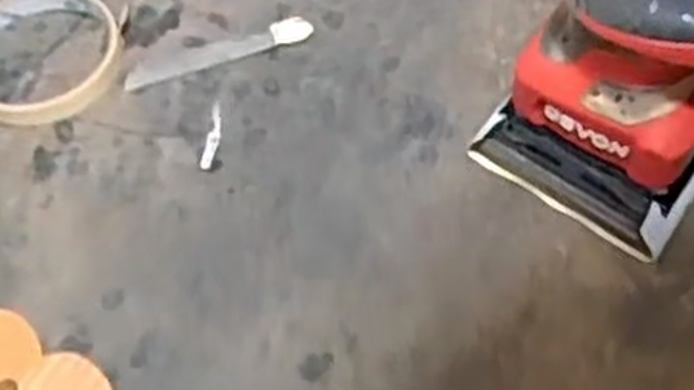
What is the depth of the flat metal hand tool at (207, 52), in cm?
59.8
